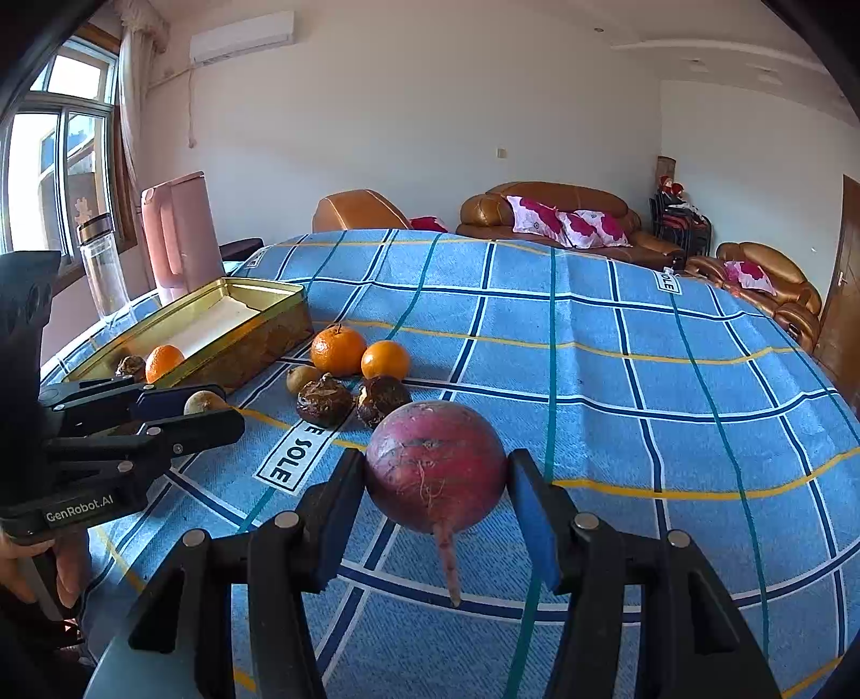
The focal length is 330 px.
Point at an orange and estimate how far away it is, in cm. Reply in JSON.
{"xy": [386, 357], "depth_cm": 24.3}
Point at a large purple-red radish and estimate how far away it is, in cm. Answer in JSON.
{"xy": [437, 474], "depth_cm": 9.7}
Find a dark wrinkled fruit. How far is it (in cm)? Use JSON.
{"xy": [323, 401], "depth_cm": 21.2}
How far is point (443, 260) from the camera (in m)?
0.39
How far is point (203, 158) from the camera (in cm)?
160.3
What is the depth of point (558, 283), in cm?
34.8
